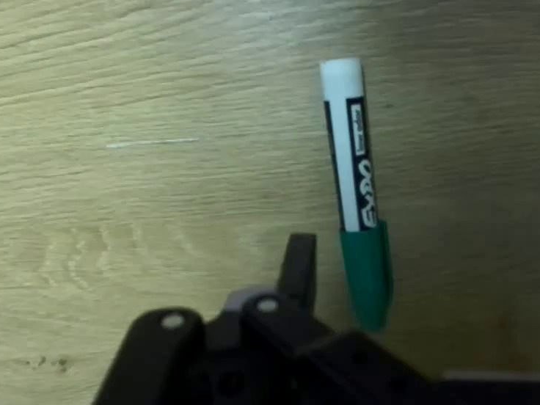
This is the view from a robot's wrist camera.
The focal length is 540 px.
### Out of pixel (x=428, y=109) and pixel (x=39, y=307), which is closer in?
pixel (x=428, y=109)

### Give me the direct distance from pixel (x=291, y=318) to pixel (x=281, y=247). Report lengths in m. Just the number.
0.164

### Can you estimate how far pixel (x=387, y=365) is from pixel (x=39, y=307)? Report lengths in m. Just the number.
0.256

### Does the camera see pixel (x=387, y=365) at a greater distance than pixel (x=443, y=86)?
no

